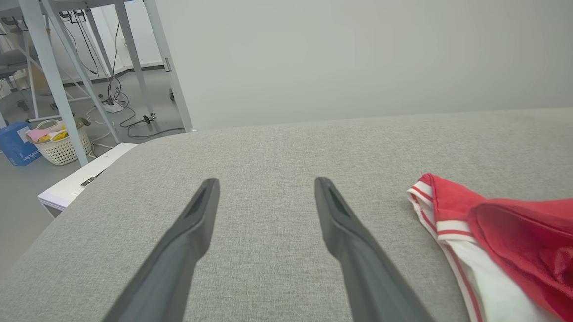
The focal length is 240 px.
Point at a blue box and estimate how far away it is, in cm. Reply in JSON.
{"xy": [21, 152], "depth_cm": 129.4}
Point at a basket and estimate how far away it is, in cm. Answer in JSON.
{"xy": [58, 152], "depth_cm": 120.9}
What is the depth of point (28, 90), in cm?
210.0
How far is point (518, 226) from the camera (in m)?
0.163
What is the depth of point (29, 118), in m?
1.980
